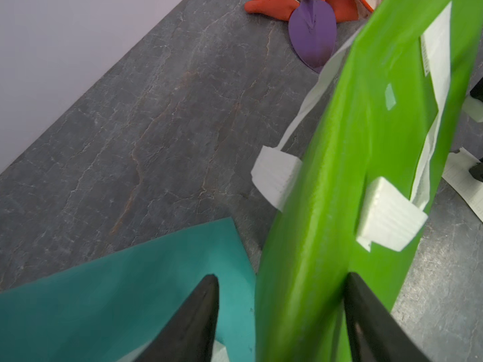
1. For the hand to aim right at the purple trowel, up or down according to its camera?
Up
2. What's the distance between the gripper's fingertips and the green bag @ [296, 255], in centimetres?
2.9 cm
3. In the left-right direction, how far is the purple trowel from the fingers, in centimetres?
Right by 5.4 cm
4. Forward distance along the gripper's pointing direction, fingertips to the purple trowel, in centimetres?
32.6 cm
